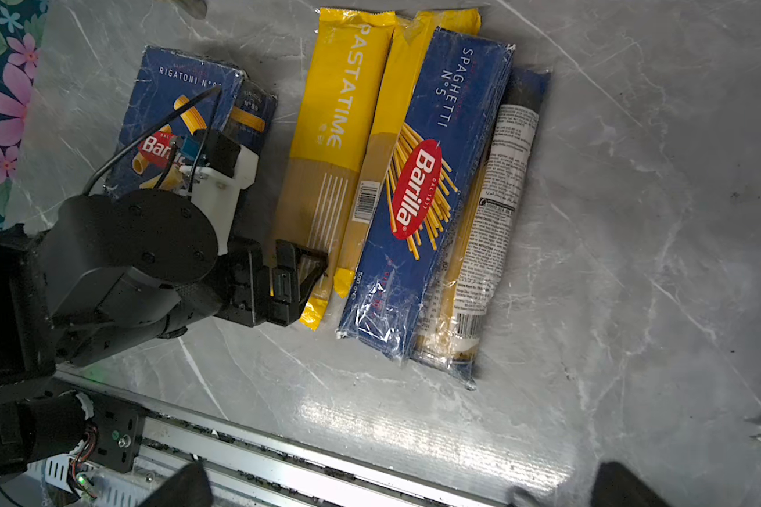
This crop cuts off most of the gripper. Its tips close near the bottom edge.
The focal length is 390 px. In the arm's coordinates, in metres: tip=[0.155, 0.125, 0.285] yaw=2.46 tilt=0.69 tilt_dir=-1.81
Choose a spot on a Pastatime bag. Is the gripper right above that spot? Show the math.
Pastatime bag: pixel (329, 153)
Where the gripper would land: (497, 364)
Error right in the picture ≈ -0.154 m
Error up in the picture ≈ 0.194 m
Picture right, in the arm's axes = (cos(yaw), sin(yaw)) = (cos(2.46), sin(2.46)) = (-0.777, 0.630)
Picture up, in the arm's axes = (-sin(yaw), cos(yaw)) = (-0.630, -0.777)
Move = error right × picture right + error up × picture up = -0.154 × (-0.777, 0.630) + 0.194 × (-0.630, -0.777) = (-0.003, -0.248) m
Target = tip + move = (0.155, 0.125) + (-0.003, -0.248) = (0.152, -0.123) m
Distance to move = √((-0.003)² + (-0.248)²) = 0.248 m
Lined up (within 0.02 m)? 0.248 ≥ 0.02, so no
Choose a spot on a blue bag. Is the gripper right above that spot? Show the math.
Blue bag: pixel (425, 194)
Where the gripper would land: (497, 364)
Error right in the picture ≈ -0.045 m
Error up in the picture ≈ 0.132 m
Picture right, in the arm's axes = (cos(yaw), sin(yaw)) = (cos(2.46), sin(2.46)) = (-0.777, 0.630)
Picture up, in the arm's axes = (-sin(yaw), cos(yaw)) = (-0.630, -0.777)
Move = error right × picture right + error up × picture up = -0.045 × (-0.777, 0.630) + 0.132 × (-0.630, -0.777) = (-0.048, -0.131) m
Target = tip + move = (0.155, 0.125) + (-0.048, -0.131) = (0.107, -0.006) m
Distance to move = √((-0.048)² + (-0.131)²) = 0.140 m
Lined up (within 0.02 m)? 0.140 ≥ 0.02, so no
